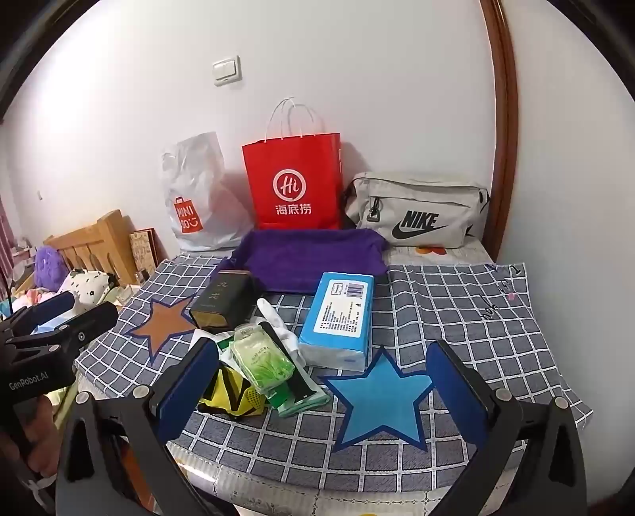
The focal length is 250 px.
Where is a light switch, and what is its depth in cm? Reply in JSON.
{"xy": [221, 74], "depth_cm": 50.0}
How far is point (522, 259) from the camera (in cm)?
52.3
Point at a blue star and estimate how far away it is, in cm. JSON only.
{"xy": [382, 398], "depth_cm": 28.2}
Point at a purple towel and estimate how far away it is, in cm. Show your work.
Position in the image: (287, 260)
Edges: (221, 262), (383, 261)
Apparent size = sqrt((383 - 221)^2 + (262 - 261)^2) = 162 px
Actual size ≈ 35.7 cm
Depth = focal length * actual size / apparent size = 250 * 35.7 / 162 = 55.1 cm
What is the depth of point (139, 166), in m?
0.692
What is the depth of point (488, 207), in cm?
63.6
